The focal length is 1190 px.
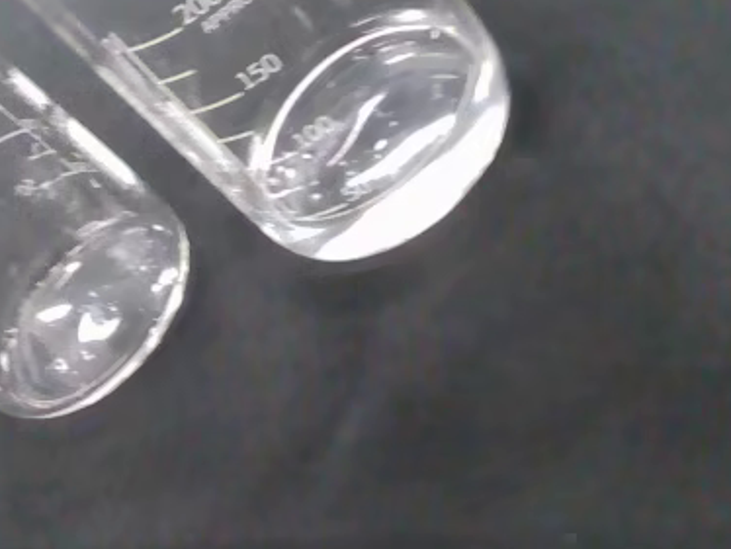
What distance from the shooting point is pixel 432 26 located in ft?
0.708

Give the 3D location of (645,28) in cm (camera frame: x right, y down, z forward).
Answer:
(5.5, -4.8, 23.5)

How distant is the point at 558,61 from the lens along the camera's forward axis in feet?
0.797

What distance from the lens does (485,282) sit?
220 mm

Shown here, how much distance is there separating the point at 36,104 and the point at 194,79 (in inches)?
2.12

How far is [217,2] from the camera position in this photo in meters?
0.192

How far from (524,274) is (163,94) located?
0.236ft

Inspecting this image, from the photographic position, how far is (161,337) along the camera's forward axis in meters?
0.262

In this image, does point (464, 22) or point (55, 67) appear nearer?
point (464, 22)

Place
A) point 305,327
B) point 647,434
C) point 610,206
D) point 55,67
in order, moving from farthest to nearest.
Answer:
point 55,67 → point 305,327 → point 610,206 → point 647,434

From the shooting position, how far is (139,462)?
24.4cm

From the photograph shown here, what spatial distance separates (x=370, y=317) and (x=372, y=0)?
2.42 inches

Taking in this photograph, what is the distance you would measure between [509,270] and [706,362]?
0.044 metres

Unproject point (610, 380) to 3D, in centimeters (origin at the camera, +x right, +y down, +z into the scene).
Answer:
(4.0, 1.7, 19.5)

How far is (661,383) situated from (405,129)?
0.217 ft

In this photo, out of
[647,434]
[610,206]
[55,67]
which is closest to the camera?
[647,434]

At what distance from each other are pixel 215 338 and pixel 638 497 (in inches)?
4.07

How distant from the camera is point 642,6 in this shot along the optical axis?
0.239 meters

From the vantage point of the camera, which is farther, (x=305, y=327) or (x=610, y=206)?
(x=305, y=327)

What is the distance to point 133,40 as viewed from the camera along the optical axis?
197mm

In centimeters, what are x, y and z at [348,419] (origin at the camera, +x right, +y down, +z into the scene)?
(-0.3, 2.7, 22.0)

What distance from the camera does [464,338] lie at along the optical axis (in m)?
0.216

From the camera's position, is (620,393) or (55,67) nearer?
(620,393)
